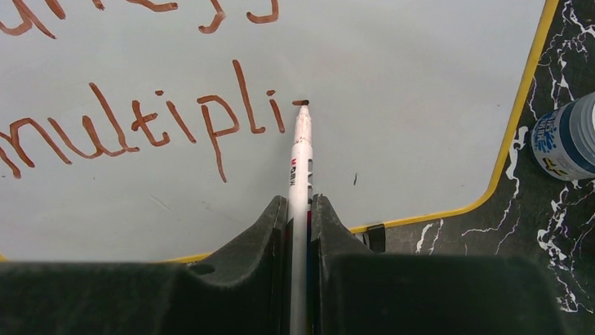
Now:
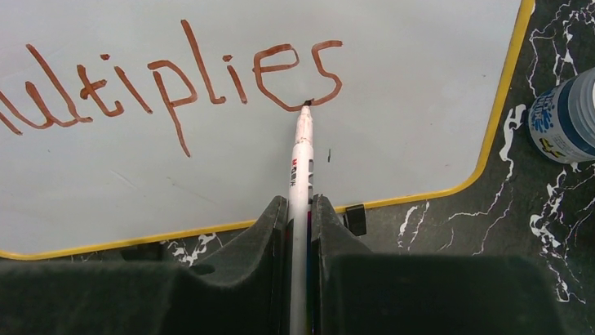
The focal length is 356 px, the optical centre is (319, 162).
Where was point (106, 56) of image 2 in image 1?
[160, 92]
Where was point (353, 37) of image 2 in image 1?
[385, 72]
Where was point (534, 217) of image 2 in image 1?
[541, 232]
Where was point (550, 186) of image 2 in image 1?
[554, 202]
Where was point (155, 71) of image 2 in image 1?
[203, 105]
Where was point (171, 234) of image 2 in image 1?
[198, 255]
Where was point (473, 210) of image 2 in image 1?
[484, 226]
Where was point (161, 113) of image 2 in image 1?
[204, 142]
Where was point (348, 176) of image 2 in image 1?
[372, 197]
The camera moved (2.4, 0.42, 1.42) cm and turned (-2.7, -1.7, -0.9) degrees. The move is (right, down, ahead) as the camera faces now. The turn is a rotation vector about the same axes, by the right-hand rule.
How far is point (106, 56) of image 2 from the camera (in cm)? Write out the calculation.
Match in image 1: (160, 92)
Lens distortion: small
Without the rotation = (160, 92) rotated by (2.7, 1.7, 0.9) degrees = (172, 73)
Shift in x = 172 - 106 = 66 px
Pixels from centre = 172 - 319 = -147 px
Depth = (focal length * move right - pixels from centre * move ahead) / shift = (356 * 2.4 - (-147) * 1.42) / 66 = (854.4 - (-208.74)) / 66 = 1063.14 / 66 = 16.1 cm
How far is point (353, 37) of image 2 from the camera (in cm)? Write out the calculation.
Match in image 1: (385, 72)
Lens distortion: small
Without the rotation = (385, 72) rotated by (2.7, 1.7, 0.9) degrees = (399, 54)
Shift in x = 399 - 353 = 46 px
Pixels from centre = 399 - 319 = 80 px
Depth = (focal length * move right - pixels from centre * move ahead) / shift = (356 * 2.4 - 80 * 1.42) / 46 = (854.4 - 113.6) / 46 = 740.8 / 46 = 16.1 cm
